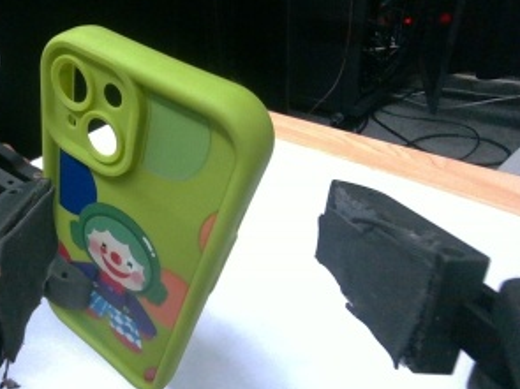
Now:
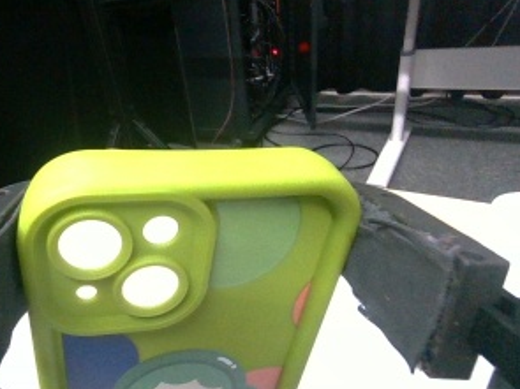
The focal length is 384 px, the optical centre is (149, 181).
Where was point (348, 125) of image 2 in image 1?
[479, 116]
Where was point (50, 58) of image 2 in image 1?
[158, 4]
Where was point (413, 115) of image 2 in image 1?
out of view
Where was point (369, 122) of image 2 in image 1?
[509, 115]
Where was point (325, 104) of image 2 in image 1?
[456, 89]
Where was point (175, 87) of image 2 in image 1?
[281, 47]
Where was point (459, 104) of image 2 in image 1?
out of view
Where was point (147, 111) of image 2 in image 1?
[246, 70]
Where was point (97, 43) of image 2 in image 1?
out of view
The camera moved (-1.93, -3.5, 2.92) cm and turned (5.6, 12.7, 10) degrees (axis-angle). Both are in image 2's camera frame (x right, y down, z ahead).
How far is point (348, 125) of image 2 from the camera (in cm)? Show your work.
Match in image 1: (479, 116)
Lens distortion: small
Corrected for the turn = (479, 116) rotated by (-5.6, -12.7, -10) degrees = (339, 119)
Shift in x = 339 - 348 = -9 px, too small to triangulate
Estimated depth ≈ 179.2 cm
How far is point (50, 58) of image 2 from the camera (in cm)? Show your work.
Match in image 1: (158, 4)
Lens distortion: small
Corrected for the turn = (158, 4) rotated by (-5.6, -12.7, -10) degrees = (46, 52)
Shift in y = 52 - 58 = -6 px, too small to triangulate
Estimated depth ≈ 138.3 cm
